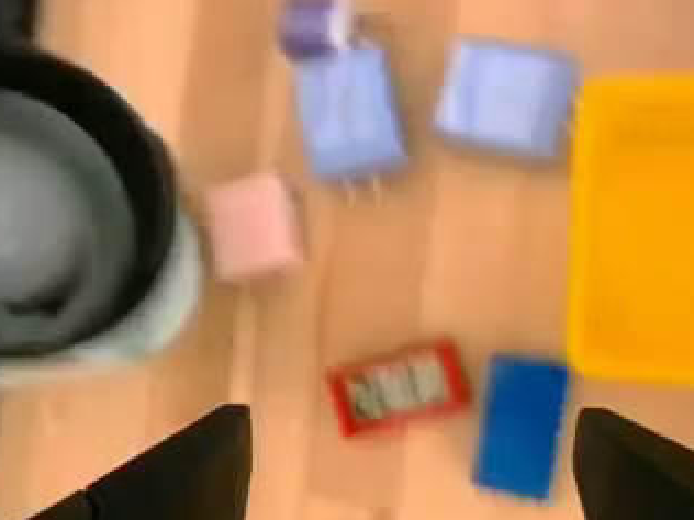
Q: Would you mind estimating how wide the blue block at (525, 426) is (centimetres)?
A: around 3.4 centimetres
Q: I'm curious how wide the red packet at (394, 387) is. Measure in centimetres.
A: around 3.5 centimetres
Q: Please work out how wide the pinkish white block at (253, 224) is. Measure in centimetres.
A: around 4.6 centimetres
